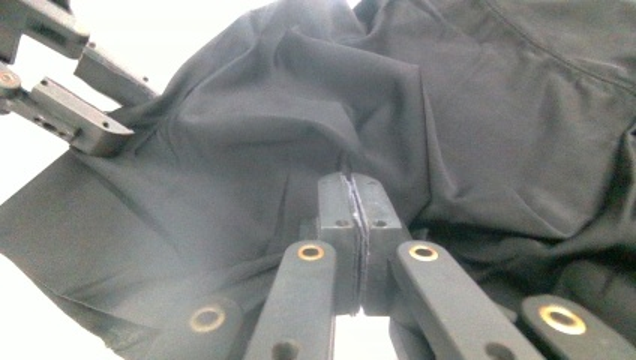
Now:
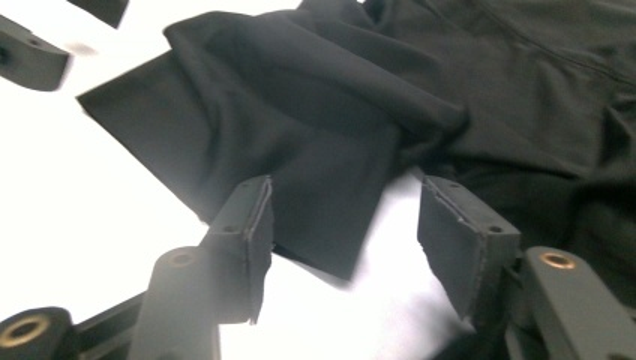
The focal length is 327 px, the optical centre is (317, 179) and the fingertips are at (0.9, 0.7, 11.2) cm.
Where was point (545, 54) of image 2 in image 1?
[558, 65]
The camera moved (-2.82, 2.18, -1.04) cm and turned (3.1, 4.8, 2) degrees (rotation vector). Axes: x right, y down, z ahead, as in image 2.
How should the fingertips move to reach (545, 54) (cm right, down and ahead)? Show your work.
In image 1: (558, 65)
Lens distortion: small
Corrected for the turn = (558, 65) rotated by (-3.1, -4.8, -2) degrees = (511, 83)
Shift in x = 511 - 545 = -34 px
Pixels from centre = 511 - 317 = 194 px
Depth = (focal length · move right - pixels from centre · move ahead) / shift = (327 · (-2.82) - 194 · (-1.04)) / (-34) = (-922.14 - (-201.76)) / (-34) = -720.38 / (-34) = 21.2 cm
Right of the camera ≈ 14.9 cm
Down from the camera ≈ -8.2 cm
Offset = (right, down, depth) - fingertips = (14.9, -8.2, 21.2) - (0.9, 0.7, 11.2) = (14.0, -8.9, 10.0) cm
If I closed now, would that point be between the fingertips? no
